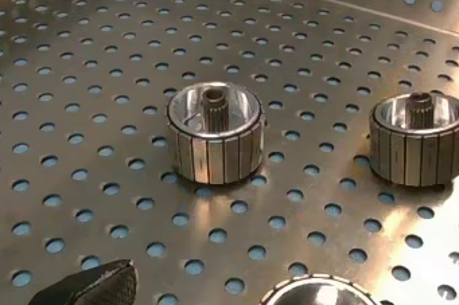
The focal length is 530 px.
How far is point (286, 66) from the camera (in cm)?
30.2
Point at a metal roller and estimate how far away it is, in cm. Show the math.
Pixel: (419, 131)
Endpoints: (420, 93), (420, 186)
Size in pixels = 186 - 93 = 93 px
Real size: about 4.1 cm
Distance = focal length * real size / size in pixels = 530 * 4.1 / 93 = 23.4 cm
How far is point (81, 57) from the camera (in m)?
0.302
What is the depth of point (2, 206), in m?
0.224
